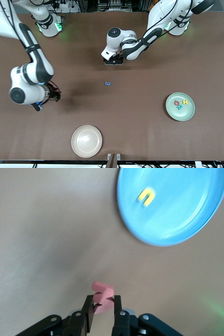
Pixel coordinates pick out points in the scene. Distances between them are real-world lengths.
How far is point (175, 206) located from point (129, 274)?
165mm

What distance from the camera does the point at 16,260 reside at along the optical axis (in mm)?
237

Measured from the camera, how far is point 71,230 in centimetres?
23.6

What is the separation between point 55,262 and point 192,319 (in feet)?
1.433

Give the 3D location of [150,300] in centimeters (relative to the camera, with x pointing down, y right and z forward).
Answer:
(12.4, 9.7, 34.8)

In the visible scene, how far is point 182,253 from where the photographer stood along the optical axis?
1.006 feet

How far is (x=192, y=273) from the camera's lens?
33.9 cm

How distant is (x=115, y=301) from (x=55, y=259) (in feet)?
0.525

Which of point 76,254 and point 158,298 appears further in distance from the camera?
point 158,298

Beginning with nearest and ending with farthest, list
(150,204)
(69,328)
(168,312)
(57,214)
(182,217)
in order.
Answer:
(69,328) < (57,214) < (150,204) < (182,217) < (168,312)

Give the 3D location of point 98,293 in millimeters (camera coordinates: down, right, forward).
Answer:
(43, -15, 144)

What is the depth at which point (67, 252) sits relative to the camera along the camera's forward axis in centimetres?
25.1

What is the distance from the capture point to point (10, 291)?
259 mm

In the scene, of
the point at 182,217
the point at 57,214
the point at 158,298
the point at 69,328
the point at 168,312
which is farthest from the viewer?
the point at 168,312

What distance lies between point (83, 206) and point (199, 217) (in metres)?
0.222

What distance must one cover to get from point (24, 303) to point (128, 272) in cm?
22.4

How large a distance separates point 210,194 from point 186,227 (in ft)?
0.232

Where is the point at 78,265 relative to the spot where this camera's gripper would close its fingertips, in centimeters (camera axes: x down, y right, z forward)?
(-3.5, -5.6, 10.1)

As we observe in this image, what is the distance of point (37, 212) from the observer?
21.4cm

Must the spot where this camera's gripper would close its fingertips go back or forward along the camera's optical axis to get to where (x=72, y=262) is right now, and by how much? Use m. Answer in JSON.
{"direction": "forward", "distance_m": 0.097}

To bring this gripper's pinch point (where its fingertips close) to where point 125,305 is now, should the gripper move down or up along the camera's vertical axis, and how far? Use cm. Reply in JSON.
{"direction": "down", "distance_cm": 7.2}

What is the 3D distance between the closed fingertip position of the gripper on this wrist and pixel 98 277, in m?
0.125

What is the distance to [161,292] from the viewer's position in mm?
343

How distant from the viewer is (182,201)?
0.253 m

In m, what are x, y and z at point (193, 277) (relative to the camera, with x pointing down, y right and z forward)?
(0.064, 0.208, 0.345)

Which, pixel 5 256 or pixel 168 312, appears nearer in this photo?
pixel 5 256

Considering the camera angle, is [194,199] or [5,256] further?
[194,199]
